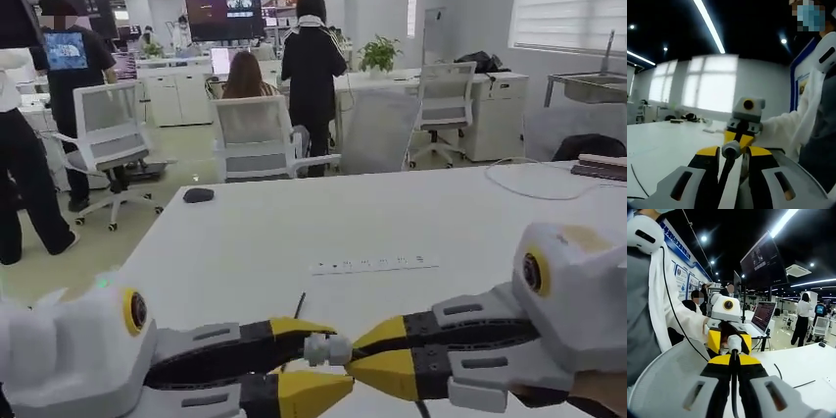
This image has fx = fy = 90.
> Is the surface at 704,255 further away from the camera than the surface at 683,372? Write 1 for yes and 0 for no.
1
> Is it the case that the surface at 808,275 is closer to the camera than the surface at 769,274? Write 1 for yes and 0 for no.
0
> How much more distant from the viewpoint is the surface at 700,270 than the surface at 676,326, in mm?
2850 millimeters.
